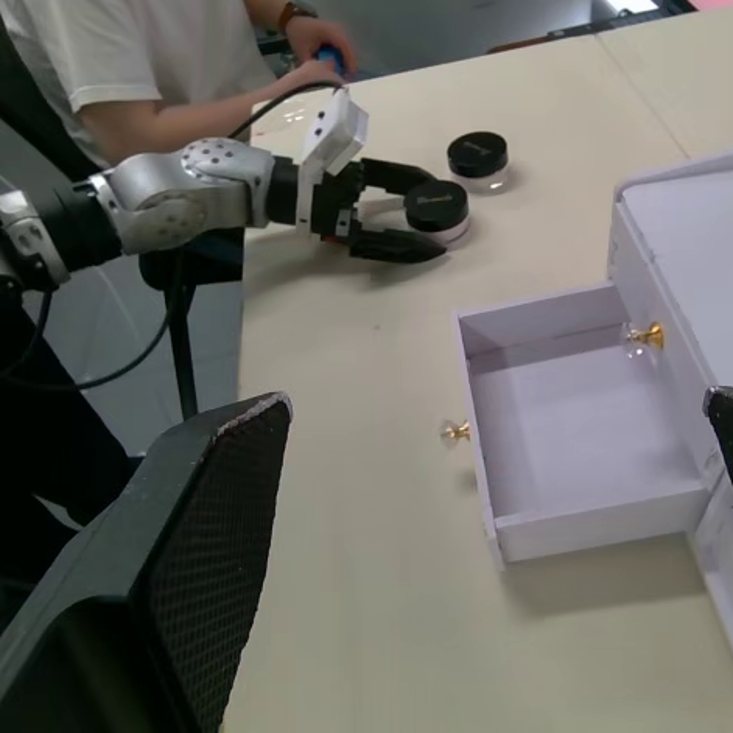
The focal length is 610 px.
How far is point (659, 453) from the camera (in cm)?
35.1
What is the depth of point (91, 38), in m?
0.776
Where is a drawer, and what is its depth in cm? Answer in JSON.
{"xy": [585, 464], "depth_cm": 35.8}
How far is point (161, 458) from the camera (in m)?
0.071
